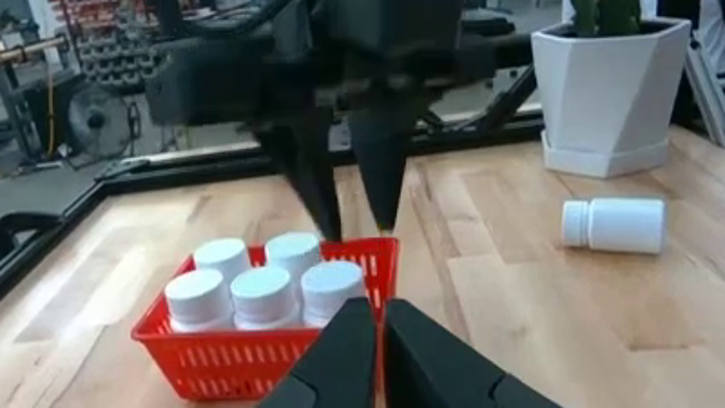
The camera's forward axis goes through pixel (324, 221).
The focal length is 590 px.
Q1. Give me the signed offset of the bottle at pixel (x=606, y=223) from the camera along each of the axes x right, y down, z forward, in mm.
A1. (202, 2, 420)

